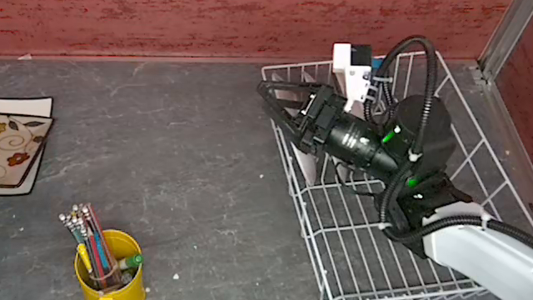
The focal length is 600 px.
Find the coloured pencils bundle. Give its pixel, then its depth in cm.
(103, 267), 84.2 cm
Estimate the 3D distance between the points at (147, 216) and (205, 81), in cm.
33.6
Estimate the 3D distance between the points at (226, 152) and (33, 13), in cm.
47.2
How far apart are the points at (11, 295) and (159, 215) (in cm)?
26.6
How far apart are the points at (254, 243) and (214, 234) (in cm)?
6.7
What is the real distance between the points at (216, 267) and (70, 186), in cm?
29.2
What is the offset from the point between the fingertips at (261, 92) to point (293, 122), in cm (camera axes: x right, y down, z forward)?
2.6, 3.7, -7.7
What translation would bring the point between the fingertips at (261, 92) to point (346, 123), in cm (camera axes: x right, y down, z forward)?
9.4, 3.9, -5.6
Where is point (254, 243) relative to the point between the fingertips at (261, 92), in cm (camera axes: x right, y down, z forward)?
1.6, 23.7, 20.2
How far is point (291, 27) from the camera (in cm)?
121.5
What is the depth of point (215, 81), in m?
1.225
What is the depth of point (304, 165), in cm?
94.0
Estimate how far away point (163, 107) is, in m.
1.169
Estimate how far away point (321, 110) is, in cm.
70.6
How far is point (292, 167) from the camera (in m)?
0.946
